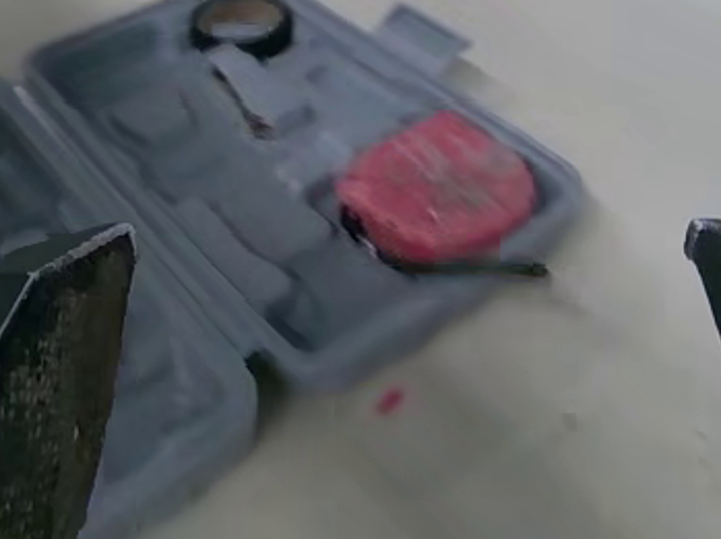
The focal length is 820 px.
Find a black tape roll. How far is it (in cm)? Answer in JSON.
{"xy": [244, 19], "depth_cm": 34.9}
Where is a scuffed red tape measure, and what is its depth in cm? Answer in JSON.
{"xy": [439, 191], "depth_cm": 25.8}
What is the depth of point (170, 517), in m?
0.200
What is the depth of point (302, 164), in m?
0.283
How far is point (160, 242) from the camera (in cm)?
24.6
